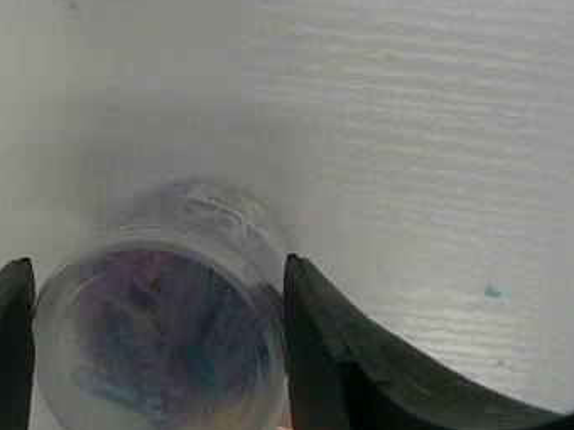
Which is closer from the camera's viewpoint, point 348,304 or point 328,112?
point 348,304

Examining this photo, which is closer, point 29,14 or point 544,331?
point 29,14

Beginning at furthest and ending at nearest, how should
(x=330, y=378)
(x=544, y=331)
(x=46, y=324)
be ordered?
(x=544, y=331)
(x=46, y=324)
(x=330, y=378)

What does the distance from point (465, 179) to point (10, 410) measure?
5.16 inches

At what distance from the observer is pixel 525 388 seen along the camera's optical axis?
20.5 cm

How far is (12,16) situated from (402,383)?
0.15 metres

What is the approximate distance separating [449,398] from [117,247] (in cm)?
8.0

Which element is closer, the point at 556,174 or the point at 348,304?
the point at 348,304

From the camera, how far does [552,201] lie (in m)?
0.19

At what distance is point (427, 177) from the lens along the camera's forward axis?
188mm

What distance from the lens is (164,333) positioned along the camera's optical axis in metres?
0.14

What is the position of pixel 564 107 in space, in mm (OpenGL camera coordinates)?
(71, 28, -183)

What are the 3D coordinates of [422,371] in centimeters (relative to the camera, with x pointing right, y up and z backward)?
(1.7, -2.0, -8.9)

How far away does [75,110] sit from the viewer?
183mm

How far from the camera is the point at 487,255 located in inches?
7.65

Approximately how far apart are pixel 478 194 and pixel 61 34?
0.12m

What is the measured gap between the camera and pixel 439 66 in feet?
0.59

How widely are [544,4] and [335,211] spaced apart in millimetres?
75

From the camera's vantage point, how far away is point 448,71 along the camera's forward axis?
18.1 centimetres

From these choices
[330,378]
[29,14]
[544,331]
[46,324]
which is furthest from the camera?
[544,331]

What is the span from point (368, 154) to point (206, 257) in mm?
67

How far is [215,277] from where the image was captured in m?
0.14

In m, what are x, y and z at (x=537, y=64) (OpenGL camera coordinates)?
(0.064, 0.039, -0.180)
